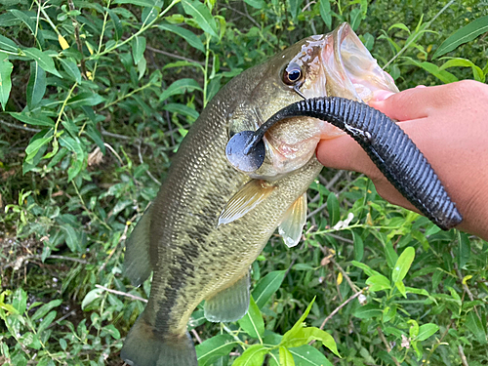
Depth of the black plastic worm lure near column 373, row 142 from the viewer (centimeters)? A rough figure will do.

19 centimeters

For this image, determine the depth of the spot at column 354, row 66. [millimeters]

260 millimeters

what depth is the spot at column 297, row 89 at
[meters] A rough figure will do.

0.27 meters

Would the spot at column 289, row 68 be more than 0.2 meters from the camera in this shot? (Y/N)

Y

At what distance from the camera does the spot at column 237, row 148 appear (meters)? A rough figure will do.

0.26 meters

